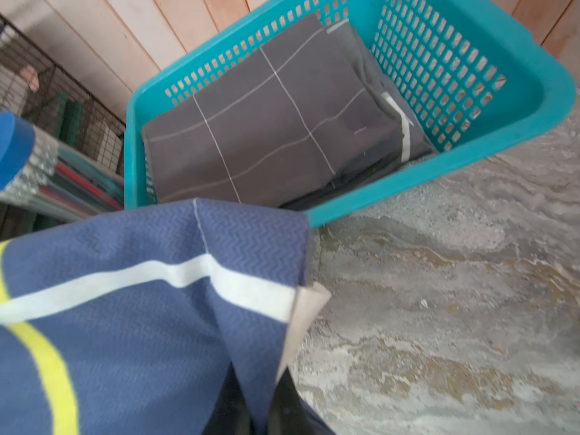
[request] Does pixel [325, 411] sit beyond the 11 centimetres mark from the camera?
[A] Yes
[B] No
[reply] A
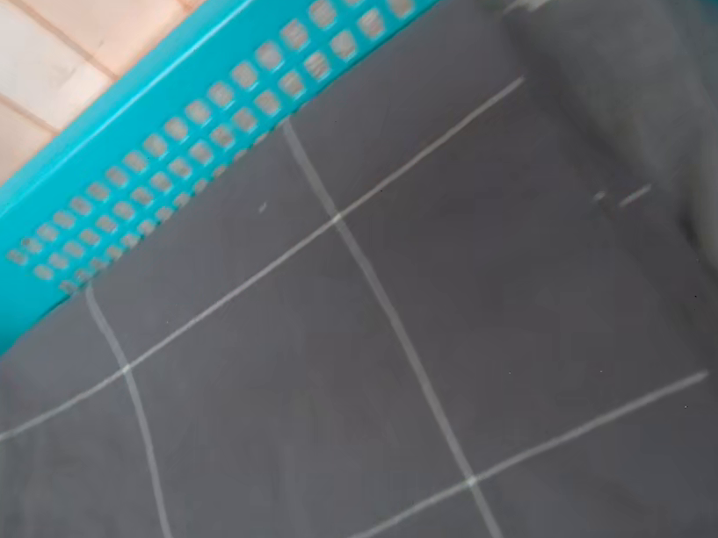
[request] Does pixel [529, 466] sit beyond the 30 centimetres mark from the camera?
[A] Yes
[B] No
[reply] B
